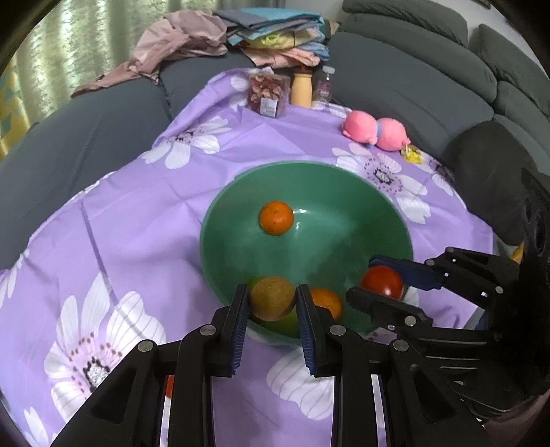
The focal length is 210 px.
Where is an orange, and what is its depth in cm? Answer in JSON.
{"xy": [276, 218], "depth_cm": 25.1}
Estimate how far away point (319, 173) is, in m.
0.249
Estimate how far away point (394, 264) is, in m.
0.134
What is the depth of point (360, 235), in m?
0.256
